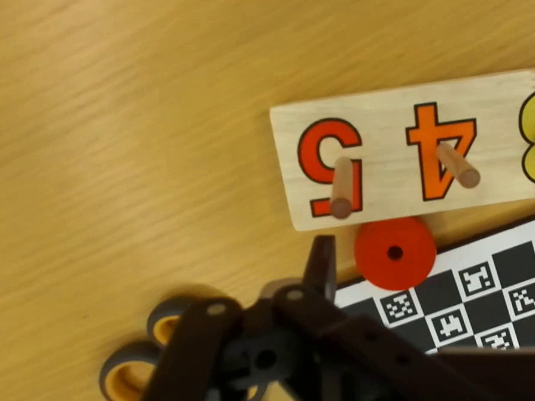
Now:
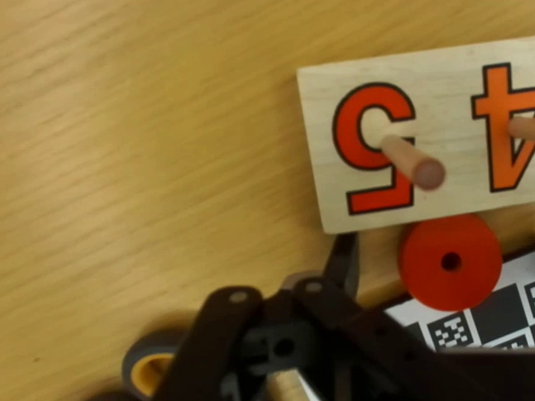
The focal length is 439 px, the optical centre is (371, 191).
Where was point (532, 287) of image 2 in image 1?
[465, 272]
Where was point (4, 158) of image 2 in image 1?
[58, 170]
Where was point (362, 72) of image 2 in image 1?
[319, 110]
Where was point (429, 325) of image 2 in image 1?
[382, 300]
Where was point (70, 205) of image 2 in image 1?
[107, 204]
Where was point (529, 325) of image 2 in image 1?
[463, 302]
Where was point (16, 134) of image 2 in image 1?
[66, 152]
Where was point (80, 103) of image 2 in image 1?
[111, 130]
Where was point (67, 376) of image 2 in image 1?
[109, 327]
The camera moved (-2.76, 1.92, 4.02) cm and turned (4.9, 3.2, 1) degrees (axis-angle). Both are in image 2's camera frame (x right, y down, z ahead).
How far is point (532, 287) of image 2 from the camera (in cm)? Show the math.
In image 1: (465, 272)
Lens distortion: small
Corrected for the turn = (465, 272) rotated by (-4.9, -3.2, -1) degrees = (443, 309)
Shift in x = 443 - 532 = -89 px
Pixels from centre = 443 - 371 = 72 px
Depth = (focal length × move right - pixels from centre × move ahead) / shift = (439 × (-2.76) - 72 × 4.02) / (-89) = (-1211.64 - 289.44) / (-89) = -1501.08 / (-89) = 16.9 cm
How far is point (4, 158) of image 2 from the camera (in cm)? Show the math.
In image 1: (58, 170)
Lens distortion: small
Corrected for the turn = (58, 170) rotated by (-4.9, -3.2, -1) degrees = (19, 213)
Shift in y = 213 - 158 = 55 px
Pixels from centre = 213 - 191 = 22 px
Depth = (focal length × move down - pixels from centre × move ahead) / shift = (439 × 1.92 - 22 × 4.02) / 55 = (842.88 - 88.44) / 55 = 754.44 / 55 = 13.7 cm
